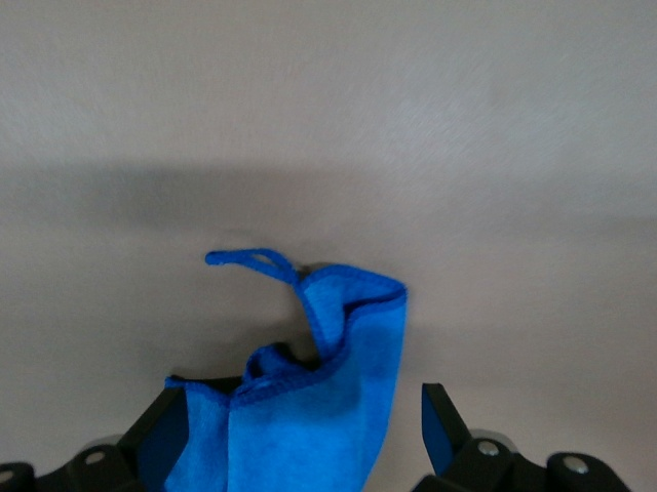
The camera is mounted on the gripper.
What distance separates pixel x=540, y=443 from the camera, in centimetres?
22.9 centimetres
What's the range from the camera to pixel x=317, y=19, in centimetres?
17.8 centimetres
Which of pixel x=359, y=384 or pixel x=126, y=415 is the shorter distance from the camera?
pixel x=359, y=384
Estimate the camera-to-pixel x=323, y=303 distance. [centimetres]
18.9 centimetres
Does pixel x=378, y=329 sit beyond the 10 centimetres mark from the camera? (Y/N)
Y
